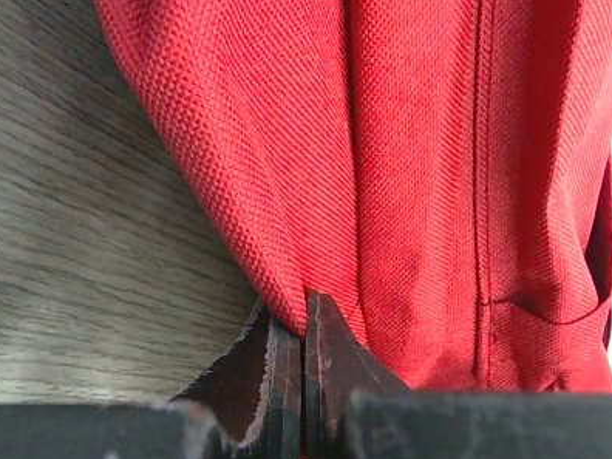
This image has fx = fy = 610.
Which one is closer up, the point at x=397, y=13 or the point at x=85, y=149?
The point at x=397, y=13 and the point at x=85, y=149 differ in depth, and the closer of them is the point at x=397, y=13.

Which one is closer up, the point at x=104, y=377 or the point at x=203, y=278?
The point at x=104, y=377 and the point at x=203, y=278 differ in depth, and the closer of them is the point at x=104, y=377.

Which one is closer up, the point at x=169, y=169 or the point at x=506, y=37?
The point at x=169, y=169 and the point at x=506, y=37 differ in depth, and the closer of them is the point at x=506, y=37.

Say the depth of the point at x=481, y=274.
In this image, the depth of the point at x=481, y=274 is roughly 16.6 cm.

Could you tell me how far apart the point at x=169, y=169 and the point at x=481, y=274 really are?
The distance from the point at x=169, y=169 to the point at x=481, y=274 is 9.2 cm.

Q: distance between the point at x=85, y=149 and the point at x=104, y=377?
In the real scene, the point at x=85, y=149 and the point at x=104, y=377 are separated by 6.1 cm, point to point.

